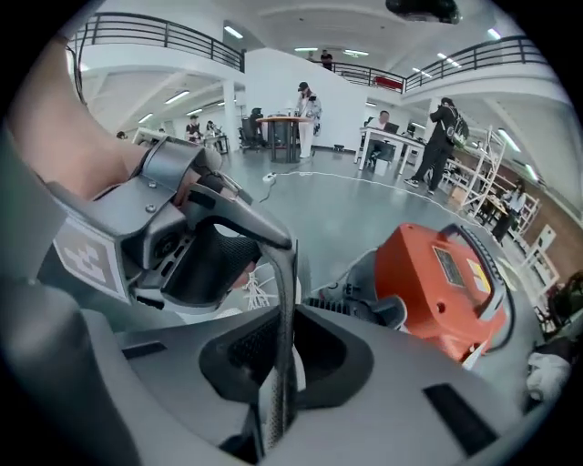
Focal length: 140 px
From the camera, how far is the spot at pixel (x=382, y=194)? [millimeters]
1397 mm
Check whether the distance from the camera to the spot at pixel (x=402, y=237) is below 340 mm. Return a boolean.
true
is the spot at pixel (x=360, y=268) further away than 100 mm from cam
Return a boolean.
true
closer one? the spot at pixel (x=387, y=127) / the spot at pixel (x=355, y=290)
the spot at pixel (x=355, y=290)
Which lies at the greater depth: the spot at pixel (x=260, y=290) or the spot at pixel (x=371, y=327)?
the spot at pixel (x=260, y=290)
